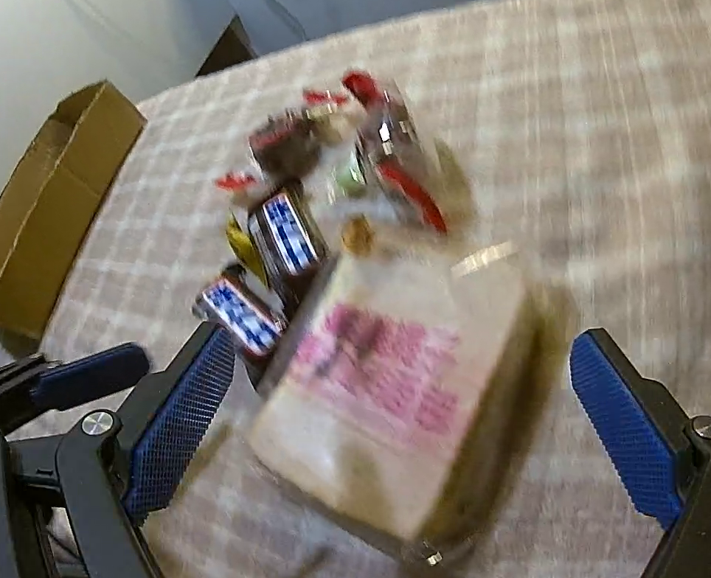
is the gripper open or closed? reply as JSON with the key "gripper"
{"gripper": "open"}
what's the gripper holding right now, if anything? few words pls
nothing, it's empty
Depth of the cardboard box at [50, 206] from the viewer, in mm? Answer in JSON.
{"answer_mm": 332}
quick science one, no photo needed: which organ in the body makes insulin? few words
the pancreas
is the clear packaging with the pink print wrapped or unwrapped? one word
wrapped
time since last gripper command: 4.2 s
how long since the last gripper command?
4.2 s
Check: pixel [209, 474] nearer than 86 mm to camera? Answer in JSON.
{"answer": false}
